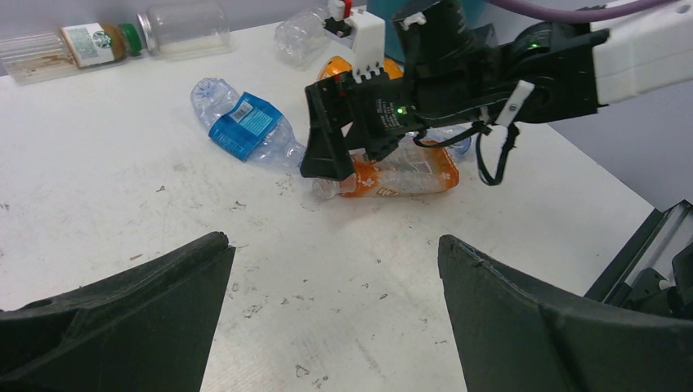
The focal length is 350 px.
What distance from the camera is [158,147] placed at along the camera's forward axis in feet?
1.534

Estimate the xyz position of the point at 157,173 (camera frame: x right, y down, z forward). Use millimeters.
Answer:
(-237, -34, 444)

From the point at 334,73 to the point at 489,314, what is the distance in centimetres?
50.4

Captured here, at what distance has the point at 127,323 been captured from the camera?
0.261 feet

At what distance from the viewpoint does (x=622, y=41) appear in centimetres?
23.9

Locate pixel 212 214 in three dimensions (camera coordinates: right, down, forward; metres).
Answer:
(-0.160, 0.017, 0.426)

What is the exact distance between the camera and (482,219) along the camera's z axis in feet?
1.659

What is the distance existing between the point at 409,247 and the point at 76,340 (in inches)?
16.26

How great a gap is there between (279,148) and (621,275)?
20.21 inches

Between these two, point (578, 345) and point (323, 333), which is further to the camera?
point (323, 333)

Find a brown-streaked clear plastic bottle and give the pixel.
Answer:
[85, 44]

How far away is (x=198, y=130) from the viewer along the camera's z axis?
497mm

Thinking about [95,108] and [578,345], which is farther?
[95,108]

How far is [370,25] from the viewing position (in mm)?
343

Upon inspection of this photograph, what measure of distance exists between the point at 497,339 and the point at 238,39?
67.8 cm

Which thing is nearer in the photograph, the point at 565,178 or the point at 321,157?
the point at 321,157

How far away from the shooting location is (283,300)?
0.384m

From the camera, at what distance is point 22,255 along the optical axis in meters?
0.357
